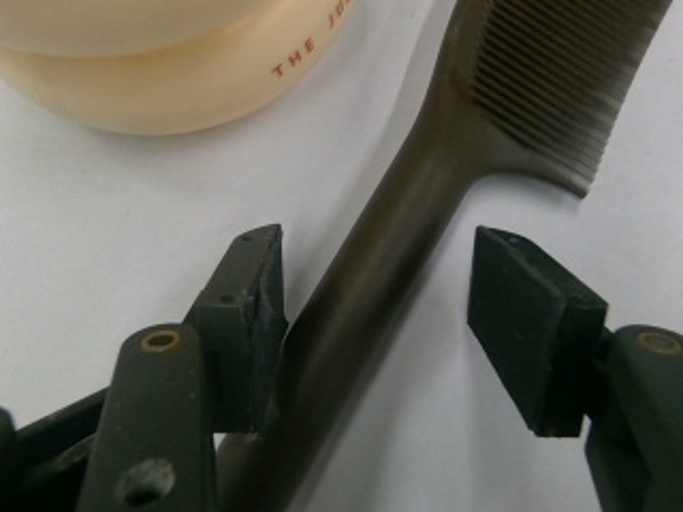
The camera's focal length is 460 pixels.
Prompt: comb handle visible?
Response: Yes

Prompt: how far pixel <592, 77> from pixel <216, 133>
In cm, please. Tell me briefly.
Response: Estimated: 9.6 cm.

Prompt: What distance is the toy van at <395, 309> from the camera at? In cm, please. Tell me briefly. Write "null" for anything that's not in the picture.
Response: null

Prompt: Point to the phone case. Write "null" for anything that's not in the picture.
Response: null

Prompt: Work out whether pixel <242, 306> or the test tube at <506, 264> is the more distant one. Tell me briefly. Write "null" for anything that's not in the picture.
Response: null

